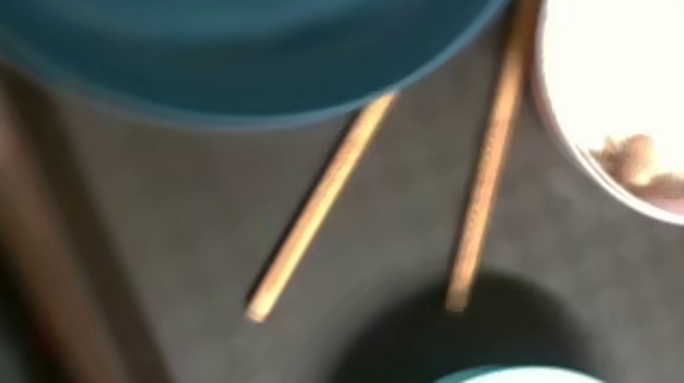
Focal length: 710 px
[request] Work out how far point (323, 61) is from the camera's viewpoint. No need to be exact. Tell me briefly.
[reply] 247 mm, roughly.
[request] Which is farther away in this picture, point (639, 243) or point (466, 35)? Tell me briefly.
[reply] Point (639, 243) is more distant.
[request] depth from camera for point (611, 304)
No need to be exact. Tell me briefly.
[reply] Around 271 mm.
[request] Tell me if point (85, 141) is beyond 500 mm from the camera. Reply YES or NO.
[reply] NO.
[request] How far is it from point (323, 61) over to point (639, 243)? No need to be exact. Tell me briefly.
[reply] About 145 mm, straight-line.
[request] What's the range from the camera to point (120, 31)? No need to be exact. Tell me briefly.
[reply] It's about 249 mm away.
